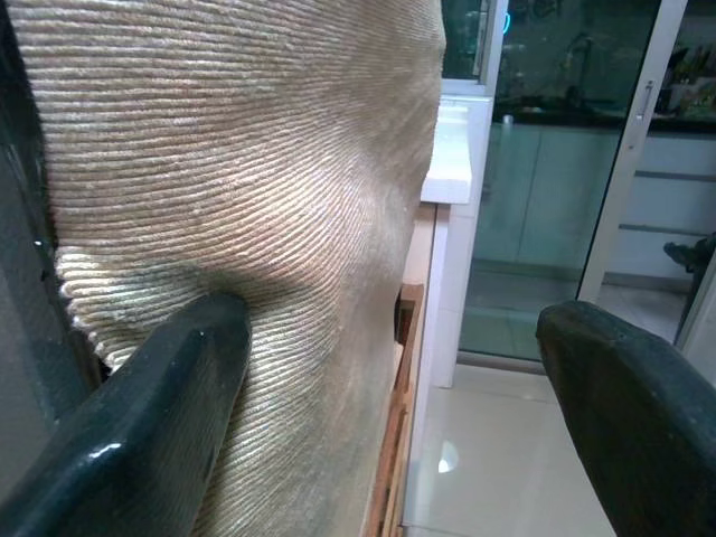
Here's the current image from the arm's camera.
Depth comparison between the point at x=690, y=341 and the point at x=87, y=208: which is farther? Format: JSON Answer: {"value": "point at x=690, y=341"}
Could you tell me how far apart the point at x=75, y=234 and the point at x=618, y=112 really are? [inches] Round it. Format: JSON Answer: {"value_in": 48}
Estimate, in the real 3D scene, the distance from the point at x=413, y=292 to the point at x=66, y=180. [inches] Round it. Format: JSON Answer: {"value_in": 24}
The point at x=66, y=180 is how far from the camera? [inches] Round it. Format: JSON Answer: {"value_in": 3}
